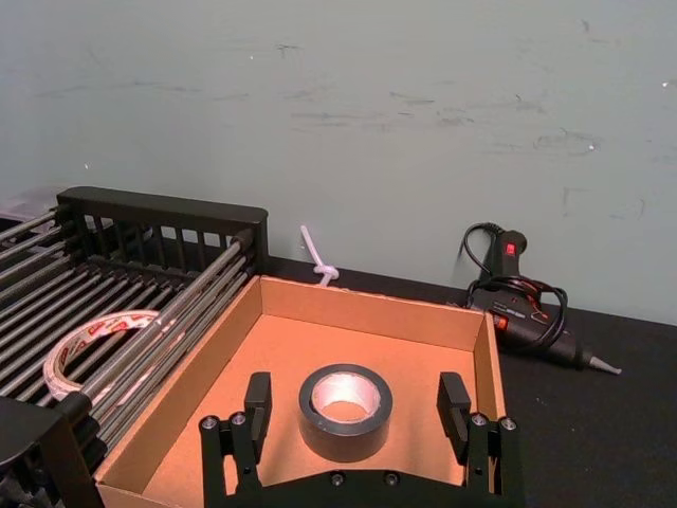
Not the pixel distance, the real one: how far is the spot at (545, 98) from the glue gun at pixel (524, 308), in centimetres? Roughly is fine. -> Around 18 cm
Depth reading at the silver tape at pixel (345, 439), in centimetres? Roughly is fine. -> Around 25 cm
Would you say the glue gun at pixel (524, 308) sits under 20 cm away from the camera? True or false? -> False
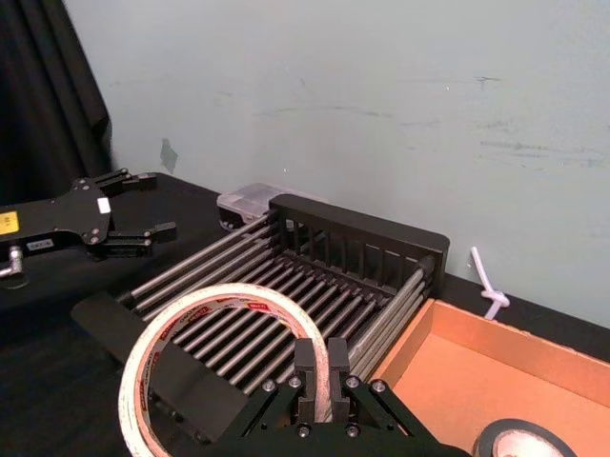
Not the pixel distance, the real one: how far is the spot at (445, 328) from the spot at (115, 222), in centimetres? Roughly is fine. -> Around 56 cm
Depth reading at the spot at (537, 381), in centimetres? Roughly is fine. -> Around 32 cm
Would you say the spot at (445, 328) sits under 20 cm away from the camera? True or false? -> False
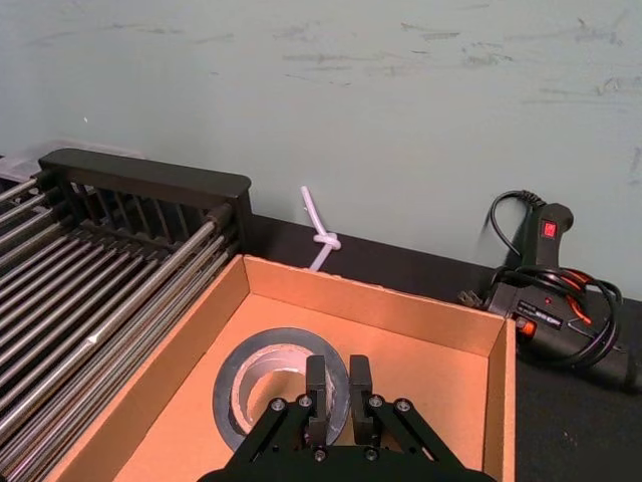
Not the pixel distance, the real one: how far is the spot at (598, 36) from the silver tape at pixel (250, 373), in centimetres? Roughly is fine. -> Around 28 cm
Depth reading at the silver tape at pixel (250, 373), in centimetres? Roughly is fine. -> Around 19 cm
Would you say the spot at (148, 252) sits under 20 cm away from the camera? True or false? -> False
